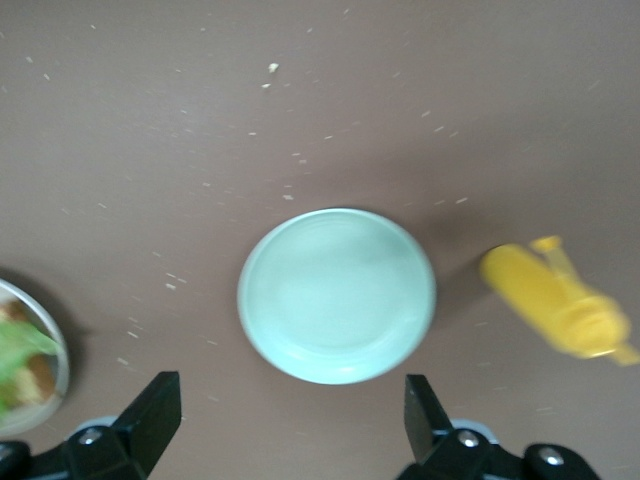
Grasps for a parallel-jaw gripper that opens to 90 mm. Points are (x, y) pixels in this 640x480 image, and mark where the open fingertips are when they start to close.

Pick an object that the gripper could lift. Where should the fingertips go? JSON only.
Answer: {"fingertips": [[518, 318], [625, 315]]}

